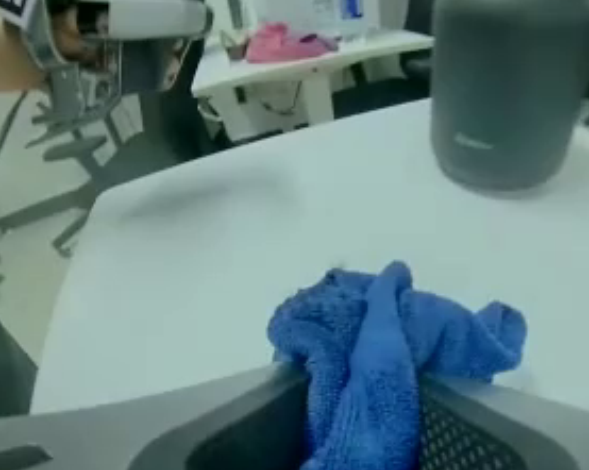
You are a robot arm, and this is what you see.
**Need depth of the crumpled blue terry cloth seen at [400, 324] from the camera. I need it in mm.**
100 mm

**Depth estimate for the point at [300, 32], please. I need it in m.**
0.730 m

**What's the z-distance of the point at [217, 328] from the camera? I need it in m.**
0.211 m

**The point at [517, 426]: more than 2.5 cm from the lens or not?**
yes

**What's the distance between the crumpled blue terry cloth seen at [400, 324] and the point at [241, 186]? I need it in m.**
0.262 m

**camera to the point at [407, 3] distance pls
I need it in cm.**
106.6 cm

